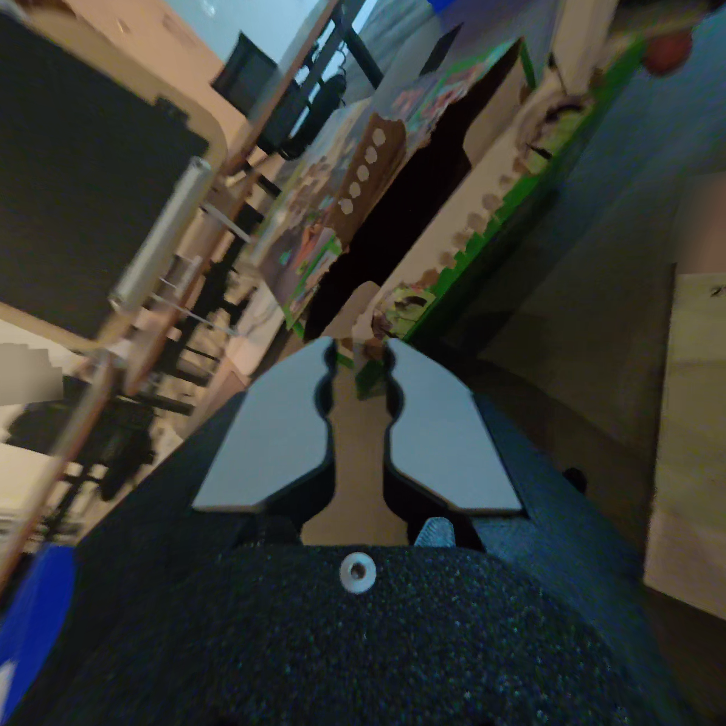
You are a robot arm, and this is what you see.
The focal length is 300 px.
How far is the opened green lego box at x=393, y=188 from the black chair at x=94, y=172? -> About 38.9 centimeters.
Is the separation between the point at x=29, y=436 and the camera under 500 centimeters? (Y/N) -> Y.
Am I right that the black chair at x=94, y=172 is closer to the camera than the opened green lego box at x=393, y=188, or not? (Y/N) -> N.
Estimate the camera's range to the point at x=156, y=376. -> About 428.8 centimeters.
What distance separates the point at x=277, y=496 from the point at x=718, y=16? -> About 35.0 centimeters.
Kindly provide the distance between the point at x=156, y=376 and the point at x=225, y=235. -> About 372.7 centimeters.
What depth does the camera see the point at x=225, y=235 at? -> About 142.8 centimeters.
